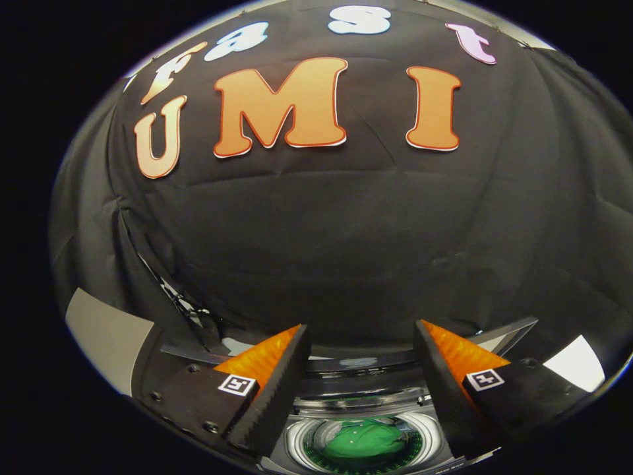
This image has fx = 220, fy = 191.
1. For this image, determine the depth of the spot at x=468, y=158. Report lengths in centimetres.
Somewhere near 48 centimetres.
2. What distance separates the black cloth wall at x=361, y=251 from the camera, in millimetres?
About 678 millimetres.
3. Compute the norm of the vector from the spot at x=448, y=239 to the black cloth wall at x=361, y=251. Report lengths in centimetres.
The distance is about 30 centimetres.
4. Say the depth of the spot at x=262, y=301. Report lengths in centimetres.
It's roughly 88 centimetres from the lens.
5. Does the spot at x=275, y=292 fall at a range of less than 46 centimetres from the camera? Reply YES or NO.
NO.
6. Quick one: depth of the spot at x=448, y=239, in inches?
It's 24 inches away.
